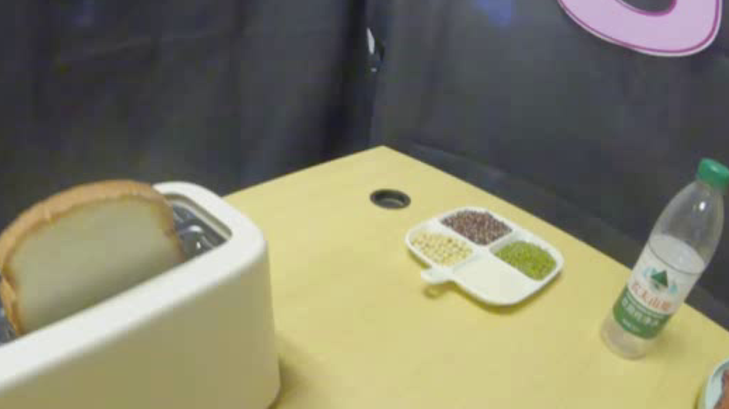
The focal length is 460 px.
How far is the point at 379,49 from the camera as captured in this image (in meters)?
0.822

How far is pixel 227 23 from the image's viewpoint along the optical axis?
692 mm

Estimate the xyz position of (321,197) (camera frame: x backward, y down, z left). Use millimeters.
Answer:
(-617, -12, 57)

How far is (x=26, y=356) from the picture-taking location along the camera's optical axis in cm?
14.8

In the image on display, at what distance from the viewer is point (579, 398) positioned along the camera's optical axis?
340 millimetres

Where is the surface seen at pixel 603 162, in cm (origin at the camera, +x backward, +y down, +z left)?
(-64.4, -9.0, -36.4)

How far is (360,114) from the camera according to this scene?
88.4cm

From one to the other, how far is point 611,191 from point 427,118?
0.349 m

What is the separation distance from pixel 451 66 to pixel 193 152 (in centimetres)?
46.6

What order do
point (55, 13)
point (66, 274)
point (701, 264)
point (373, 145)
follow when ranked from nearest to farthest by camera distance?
point (66, 274) < point (701, 264) < point (55, 13) < point (373, 145)

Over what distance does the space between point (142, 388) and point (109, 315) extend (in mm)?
57

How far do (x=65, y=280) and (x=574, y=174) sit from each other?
696 millimetres

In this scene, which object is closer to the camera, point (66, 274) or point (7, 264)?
point (7, 264)

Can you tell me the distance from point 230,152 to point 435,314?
1.730ft

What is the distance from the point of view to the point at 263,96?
2.566ft

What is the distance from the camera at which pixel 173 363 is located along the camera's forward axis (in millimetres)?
209

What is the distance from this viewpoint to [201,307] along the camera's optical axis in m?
0.210

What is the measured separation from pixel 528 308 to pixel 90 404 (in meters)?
0.407

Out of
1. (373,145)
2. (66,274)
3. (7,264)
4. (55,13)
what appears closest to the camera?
(7,264)

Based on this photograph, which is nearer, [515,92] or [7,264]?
[7,264]

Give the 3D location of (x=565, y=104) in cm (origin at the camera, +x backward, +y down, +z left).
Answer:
(-65.5, -18.9, -30.7)

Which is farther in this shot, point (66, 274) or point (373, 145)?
point (373, 145)

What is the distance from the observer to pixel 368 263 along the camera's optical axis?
19.28 inches
